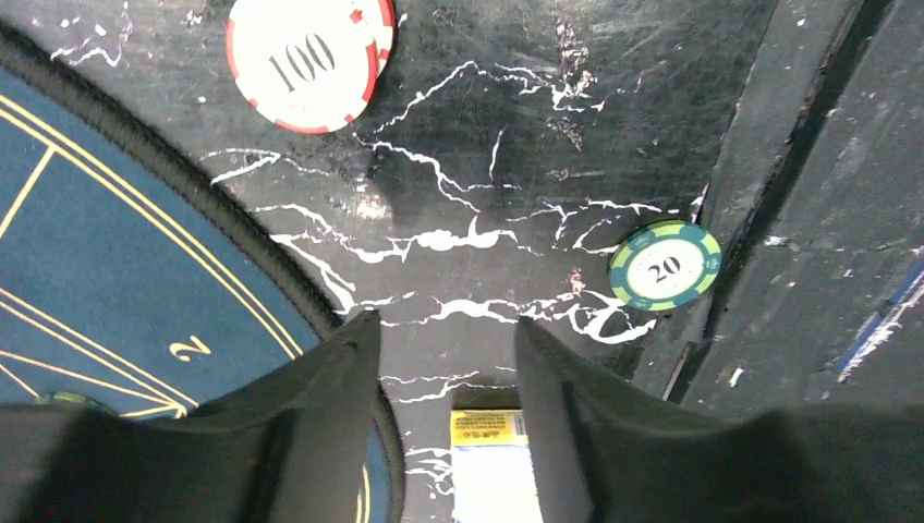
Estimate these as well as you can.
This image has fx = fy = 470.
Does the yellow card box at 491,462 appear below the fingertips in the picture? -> yes
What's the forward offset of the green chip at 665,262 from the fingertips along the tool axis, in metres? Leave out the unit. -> 0.030
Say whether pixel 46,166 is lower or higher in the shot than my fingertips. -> higher
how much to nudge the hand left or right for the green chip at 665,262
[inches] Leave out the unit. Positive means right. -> +3.2
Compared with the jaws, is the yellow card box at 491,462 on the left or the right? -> right
